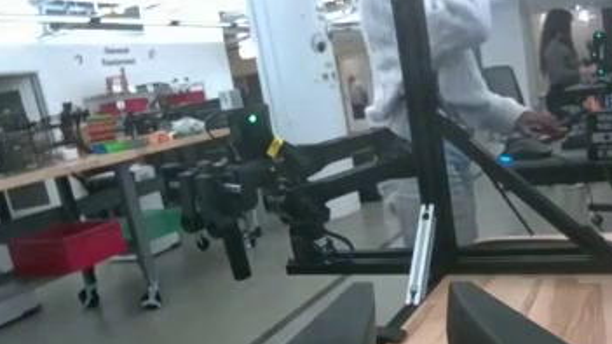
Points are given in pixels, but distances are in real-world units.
Input: how far between pixel (215, 55) and pixel (518, 341)
Output: About 5.77 m.
Input: If I'm looking through this camera, how far away is pixel (145, 81)?
Output: About 5.46 m.
Input: How far back from the lens is pixel (537, 16)?
Output: About 4.91 m.
Input: Tell which is farther away: pixel (518, 341) or pixel (506, 49).
Output: Pixel (506, 49).
Input: Check whether the distance from the camera to pixel (215, 55) is below 10 m. Reply YES or NO.
Output: YES.
Input: Which lies at the greater depth: pixel (133, 53) or pixel (232, 198)?
Output: Pixel (133, 53).
